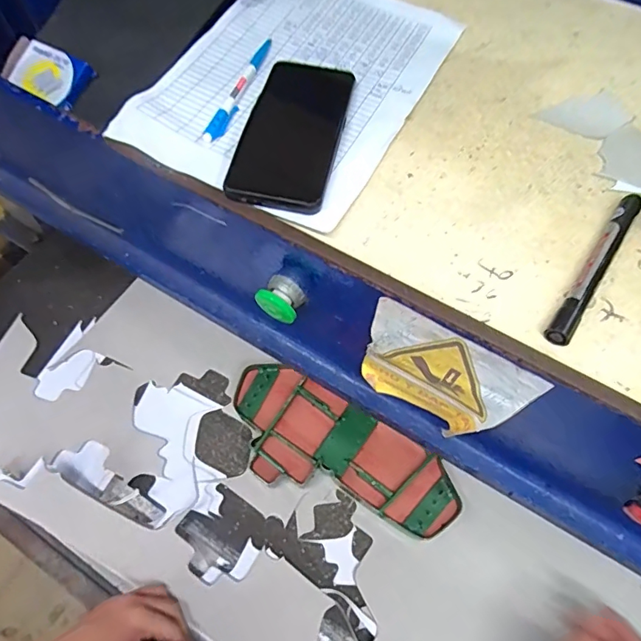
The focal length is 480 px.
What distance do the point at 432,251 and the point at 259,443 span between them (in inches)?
12.89

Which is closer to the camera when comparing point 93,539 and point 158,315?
point 93,539

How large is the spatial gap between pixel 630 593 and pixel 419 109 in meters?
0.79

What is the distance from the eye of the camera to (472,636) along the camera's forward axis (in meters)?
0.51

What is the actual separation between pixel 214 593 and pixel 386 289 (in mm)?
417

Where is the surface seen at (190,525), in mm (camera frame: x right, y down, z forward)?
(-153, 241, 560)

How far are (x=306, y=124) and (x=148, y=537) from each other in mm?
468

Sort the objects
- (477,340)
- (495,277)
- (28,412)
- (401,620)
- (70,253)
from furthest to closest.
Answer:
(70,253) → (28,412) → (401,620) → (495,277) → (477,340)

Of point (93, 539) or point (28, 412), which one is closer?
point (93, 539)

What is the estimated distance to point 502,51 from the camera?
1.495 feet

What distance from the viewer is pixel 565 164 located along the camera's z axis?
1.288ft

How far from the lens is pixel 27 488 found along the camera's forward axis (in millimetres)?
516

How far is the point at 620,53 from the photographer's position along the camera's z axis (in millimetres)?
453

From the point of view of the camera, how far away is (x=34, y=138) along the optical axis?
1.572ft

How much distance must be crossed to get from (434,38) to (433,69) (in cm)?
4.3

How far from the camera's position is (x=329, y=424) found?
0.58 metres

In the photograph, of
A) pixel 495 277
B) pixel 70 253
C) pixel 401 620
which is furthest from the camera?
pixel 70 253

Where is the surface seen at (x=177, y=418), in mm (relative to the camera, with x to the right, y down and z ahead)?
(-184, 126, 612)

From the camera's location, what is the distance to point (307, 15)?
47.4 cm

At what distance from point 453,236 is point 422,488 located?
12.63 inches

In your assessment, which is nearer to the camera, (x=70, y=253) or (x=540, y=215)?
(x=540, y=215)

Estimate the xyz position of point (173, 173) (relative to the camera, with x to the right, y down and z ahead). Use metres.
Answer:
(-0.118, -0.118, 0.382)

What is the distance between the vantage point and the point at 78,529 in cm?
52.4
